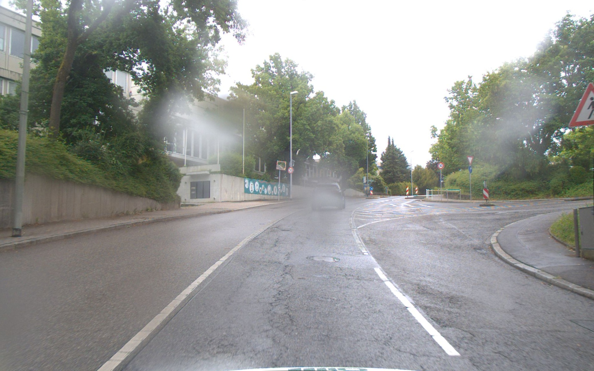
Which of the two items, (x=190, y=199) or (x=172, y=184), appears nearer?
(x=172, y=184)

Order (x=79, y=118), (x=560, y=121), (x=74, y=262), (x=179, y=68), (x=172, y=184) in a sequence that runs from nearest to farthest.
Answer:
(x=74, y=262)
(x=79, y=118)
(x=179, y=68)
(x=172, y=184)
(x=560, y=121)

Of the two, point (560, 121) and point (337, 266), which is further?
point (560, 121)

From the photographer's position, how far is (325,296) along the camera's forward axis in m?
7.11

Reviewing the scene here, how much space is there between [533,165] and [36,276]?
39349 millimetres

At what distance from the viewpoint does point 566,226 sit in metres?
12.9

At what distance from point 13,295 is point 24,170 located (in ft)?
29.8

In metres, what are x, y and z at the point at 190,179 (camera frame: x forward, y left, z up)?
(46.58, 10.37, 0.30)

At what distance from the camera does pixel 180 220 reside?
2160cm

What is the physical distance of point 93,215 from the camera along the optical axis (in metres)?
19.1

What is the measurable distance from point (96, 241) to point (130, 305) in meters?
7.14

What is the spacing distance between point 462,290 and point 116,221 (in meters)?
14.2

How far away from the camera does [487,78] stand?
146 ft

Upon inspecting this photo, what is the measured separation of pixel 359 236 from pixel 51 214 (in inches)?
393

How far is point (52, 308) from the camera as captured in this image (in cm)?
613

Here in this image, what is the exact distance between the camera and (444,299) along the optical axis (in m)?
7.15

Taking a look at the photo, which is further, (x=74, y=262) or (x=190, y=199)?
(x=190, y=199)

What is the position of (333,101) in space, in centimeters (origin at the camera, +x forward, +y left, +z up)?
(5616, -358, 870)

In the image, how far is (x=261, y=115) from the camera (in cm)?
5212

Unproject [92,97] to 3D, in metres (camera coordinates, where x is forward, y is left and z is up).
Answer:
(22.64, 9.51, 3.66)

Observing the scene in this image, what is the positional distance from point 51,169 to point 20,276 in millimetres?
9126

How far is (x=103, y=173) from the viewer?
65.6 ft

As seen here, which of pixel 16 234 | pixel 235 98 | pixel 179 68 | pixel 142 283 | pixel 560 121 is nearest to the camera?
pixel 142 283
